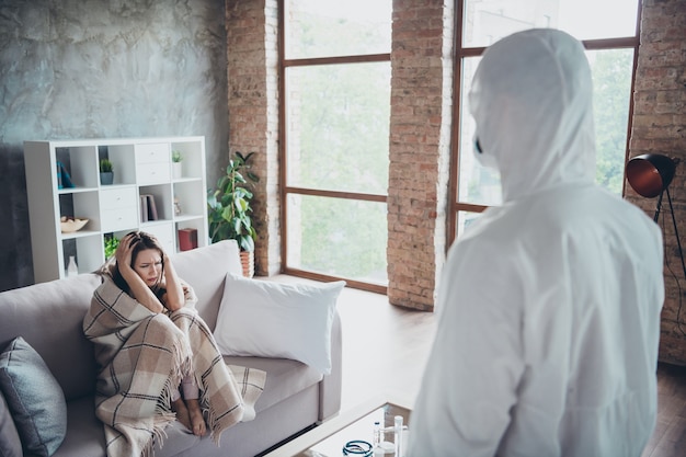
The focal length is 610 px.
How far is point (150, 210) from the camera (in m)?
5.26
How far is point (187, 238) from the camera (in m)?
5.72
